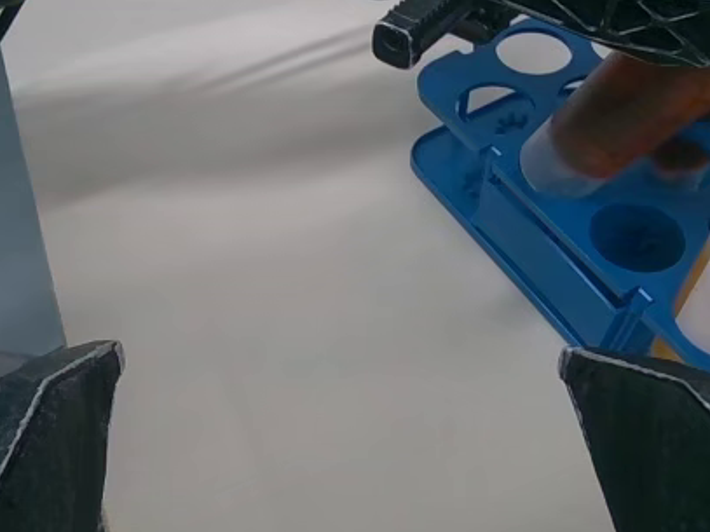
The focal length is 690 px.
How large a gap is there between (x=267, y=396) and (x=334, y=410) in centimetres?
2.4

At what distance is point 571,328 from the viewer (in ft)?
0.809

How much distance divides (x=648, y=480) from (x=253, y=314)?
190mm

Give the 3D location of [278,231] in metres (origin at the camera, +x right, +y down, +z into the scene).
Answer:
(-0.032, -0.014, 0.280)

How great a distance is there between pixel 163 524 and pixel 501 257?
15.3cm

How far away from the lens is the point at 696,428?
74 millimetres

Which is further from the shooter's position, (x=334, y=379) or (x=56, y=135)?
(x=56, y=135)

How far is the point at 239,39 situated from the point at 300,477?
0.741 ft

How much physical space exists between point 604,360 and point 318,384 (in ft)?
0.525

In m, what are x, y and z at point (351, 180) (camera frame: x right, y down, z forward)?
(-0.002, -0.036, 0.295)

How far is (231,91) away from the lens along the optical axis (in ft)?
1.072

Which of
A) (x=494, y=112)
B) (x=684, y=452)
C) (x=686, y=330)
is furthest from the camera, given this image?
(x=494, y=112)

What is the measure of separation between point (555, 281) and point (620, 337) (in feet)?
0.091

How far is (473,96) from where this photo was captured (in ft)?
0.883

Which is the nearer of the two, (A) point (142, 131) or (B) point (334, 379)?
(B) point (334, 379)

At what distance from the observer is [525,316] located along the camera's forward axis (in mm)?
258

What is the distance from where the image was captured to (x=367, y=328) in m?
0.255

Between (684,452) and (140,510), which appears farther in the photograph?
(140,510)

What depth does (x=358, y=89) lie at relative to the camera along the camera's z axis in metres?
0.324

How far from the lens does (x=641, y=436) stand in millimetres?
84

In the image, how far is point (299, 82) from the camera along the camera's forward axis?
12.91 inches

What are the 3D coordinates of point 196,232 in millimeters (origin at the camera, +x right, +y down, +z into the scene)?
(-66, -14, 280)

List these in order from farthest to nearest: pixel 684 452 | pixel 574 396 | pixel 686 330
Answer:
pixel 686 330
pixel 574 396
pixel 684 452
